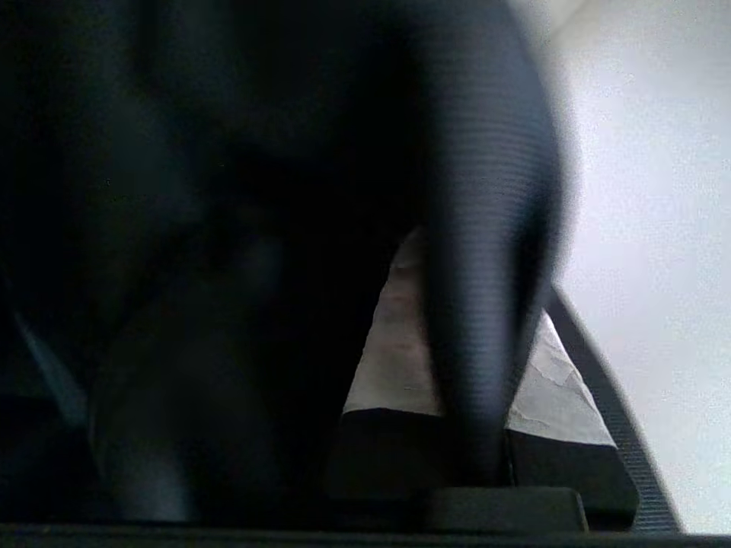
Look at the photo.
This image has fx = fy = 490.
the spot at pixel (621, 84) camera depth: 35.5 cm
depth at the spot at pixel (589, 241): 33.5 cm
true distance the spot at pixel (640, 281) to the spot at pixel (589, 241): 4.5 cm
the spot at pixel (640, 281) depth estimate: 30.7 cm
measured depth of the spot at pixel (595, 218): 33.8 cm
